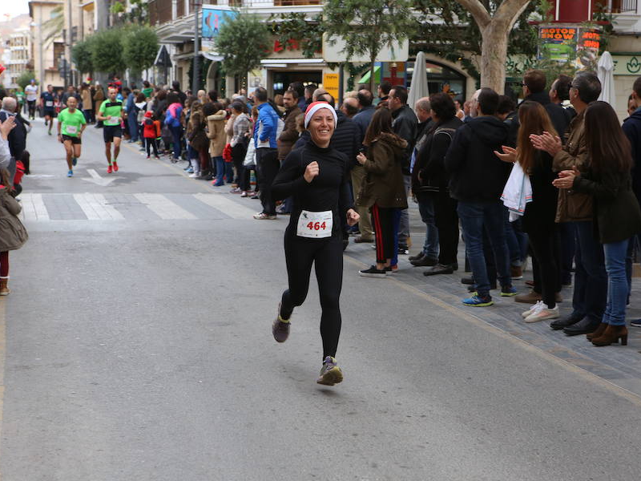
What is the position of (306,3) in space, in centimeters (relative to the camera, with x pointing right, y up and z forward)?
(-51, 869, 3566)

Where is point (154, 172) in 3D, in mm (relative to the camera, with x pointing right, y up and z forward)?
(-3882, 1581, 22707)

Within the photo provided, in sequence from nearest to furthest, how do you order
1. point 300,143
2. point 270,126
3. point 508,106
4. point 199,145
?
1. point 300,143
2. point 508,106
3. point 270,126
4. point 199,145

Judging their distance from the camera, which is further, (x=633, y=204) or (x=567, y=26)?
(x=567, y=26)

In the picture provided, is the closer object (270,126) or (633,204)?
(633,204)

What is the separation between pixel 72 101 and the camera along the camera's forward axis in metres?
20.7

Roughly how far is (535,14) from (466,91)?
5.13 m

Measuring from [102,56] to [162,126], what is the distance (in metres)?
26.6

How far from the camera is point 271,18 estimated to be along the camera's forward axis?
96.7 ft

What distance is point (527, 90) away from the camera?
913 cm

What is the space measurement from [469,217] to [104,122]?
49.0 ft

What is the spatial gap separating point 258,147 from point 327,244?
9712mm

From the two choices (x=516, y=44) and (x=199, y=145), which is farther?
(x=516, y=44)

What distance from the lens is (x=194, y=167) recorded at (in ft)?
73.8

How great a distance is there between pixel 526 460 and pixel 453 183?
4.45 m

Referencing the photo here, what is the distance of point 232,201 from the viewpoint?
17524 millimetres

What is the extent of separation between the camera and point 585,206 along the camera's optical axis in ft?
24.7

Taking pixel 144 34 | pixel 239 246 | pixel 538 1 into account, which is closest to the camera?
pixel 239 246

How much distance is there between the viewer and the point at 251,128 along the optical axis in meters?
18.4

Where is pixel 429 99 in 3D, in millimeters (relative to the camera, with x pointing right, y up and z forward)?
(1212, 1579, 10846)

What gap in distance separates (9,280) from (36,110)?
2262 inches

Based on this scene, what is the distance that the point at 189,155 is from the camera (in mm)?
22296

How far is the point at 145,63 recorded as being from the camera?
149 ft
